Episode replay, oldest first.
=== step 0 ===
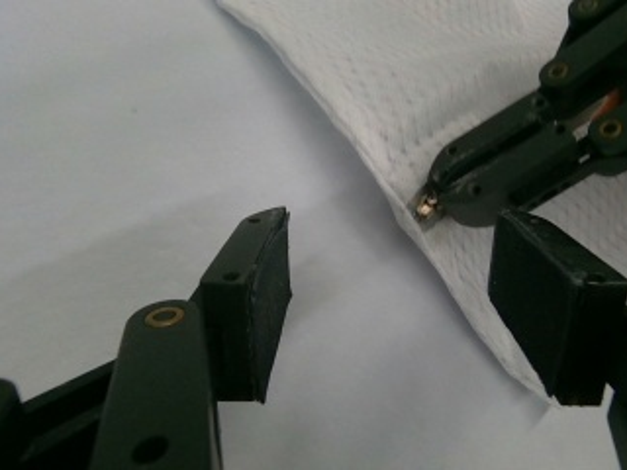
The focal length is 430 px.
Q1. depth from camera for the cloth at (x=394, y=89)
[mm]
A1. 160

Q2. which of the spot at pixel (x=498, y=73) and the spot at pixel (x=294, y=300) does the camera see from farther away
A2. spot at pixel (x=498, y=73)

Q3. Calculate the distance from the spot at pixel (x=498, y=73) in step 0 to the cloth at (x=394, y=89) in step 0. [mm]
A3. 57

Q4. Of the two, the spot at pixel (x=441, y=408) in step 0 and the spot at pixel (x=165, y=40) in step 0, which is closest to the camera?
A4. spot at pixel (x=441, y=408) in step 0

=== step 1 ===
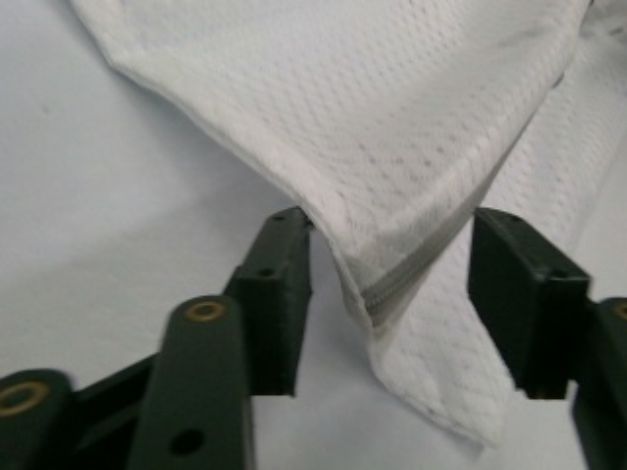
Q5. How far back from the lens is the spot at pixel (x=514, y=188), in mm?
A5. 180

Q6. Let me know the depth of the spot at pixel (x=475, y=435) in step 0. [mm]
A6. 132

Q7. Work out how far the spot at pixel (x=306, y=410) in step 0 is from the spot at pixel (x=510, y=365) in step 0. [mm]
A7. 73

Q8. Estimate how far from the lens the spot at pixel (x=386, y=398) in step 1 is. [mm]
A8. 127

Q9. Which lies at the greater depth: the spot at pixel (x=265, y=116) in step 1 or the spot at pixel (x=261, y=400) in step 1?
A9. spot at pixel (x=265, y=116) in step 1

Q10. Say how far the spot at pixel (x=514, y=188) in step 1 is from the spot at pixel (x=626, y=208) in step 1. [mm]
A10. 80

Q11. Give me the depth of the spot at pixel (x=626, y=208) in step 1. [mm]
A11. 207

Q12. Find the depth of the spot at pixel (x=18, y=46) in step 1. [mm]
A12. 125

